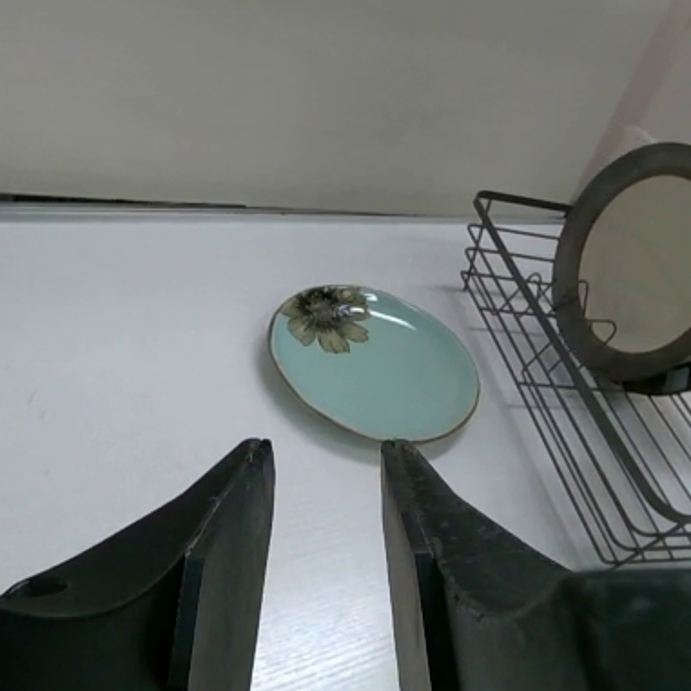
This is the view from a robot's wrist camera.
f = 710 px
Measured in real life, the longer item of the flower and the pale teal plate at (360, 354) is the pale teal plate.
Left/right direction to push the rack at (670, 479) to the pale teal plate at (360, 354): left.
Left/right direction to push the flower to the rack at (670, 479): right.
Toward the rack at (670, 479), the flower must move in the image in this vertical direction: down.
